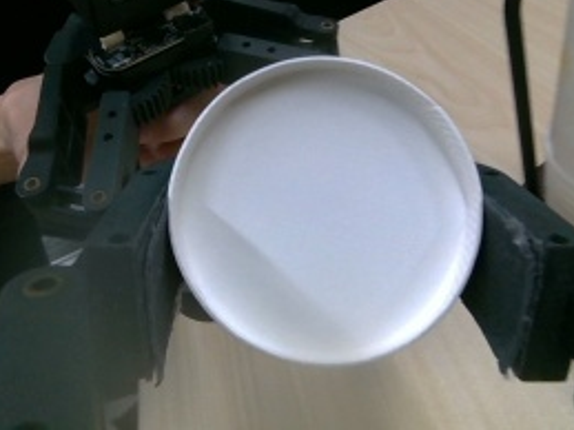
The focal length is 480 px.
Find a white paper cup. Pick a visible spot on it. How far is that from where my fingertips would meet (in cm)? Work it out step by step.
Where the fingertips would meet: pixel (309, 191), depth: about 11.2 cm
White paper cup: pixel (326, 185), depth: about 8.4 cm
Ahead = object depth - fingertip depth = 8.4 - 11.2 = -2.8 cm
Right of the fingertips: about 0.1 cm
Down from the fingertips: about -0.3 cm
Distance = sqrt(ahead^2 + right^2 + down^2) = sqrt((-2.8)^2 + 0.1^2 + (-0.3)^2) = 2.8 cm
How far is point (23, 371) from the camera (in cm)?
5.2
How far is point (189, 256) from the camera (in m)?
0.082
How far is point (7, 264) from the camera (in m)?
0.416
